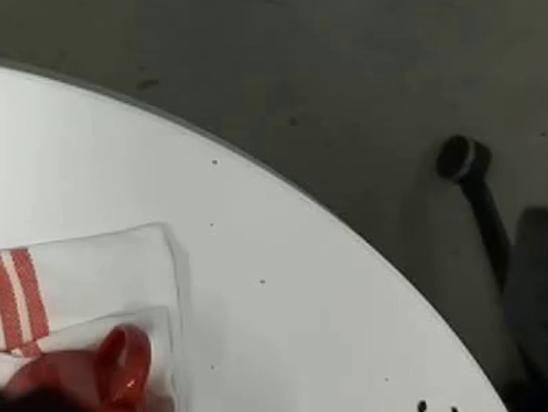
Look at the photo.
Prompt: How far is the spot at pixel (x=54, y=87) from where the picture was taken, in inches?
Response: 18 inches

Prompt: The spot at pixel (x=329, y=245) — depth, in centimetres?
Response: 54 centimetres

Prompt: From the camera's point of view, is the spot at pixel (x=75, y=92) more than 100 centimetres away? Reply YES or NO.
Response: NO

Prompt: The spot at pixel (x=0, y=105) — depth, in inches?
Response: 18 inches

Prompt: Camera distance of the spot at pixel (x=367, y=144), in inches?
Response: 54 inches

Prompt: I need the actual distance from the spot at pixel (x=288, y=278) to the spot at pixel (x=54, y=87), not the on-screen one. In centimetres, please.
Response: 16 centimetres

